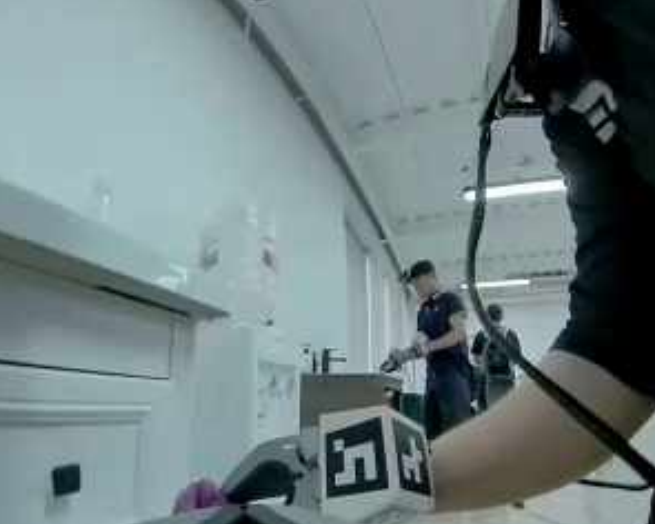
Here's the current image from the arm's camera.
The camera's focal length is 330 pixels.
### Quick one: depth of the point at x=318, y=203 (meters)? Round it. Answer in JSON.
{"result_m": 2.6}

### Need the farther of the point at x=187, y=152 and the point at x=502, y=256 from the camera. Answer in JSON.
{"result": "point at x=502, y=256"}

### Compared with the point at x=351, y=187, is the point at x=143, y=109 farther from the camera? Answer in JSON.
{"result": false}

### Work out which of the point at x=280, y=176 and the point at x=238, y=252 is closer to the camera. Answer in JSON.
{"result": "point at x=238, y=252"}

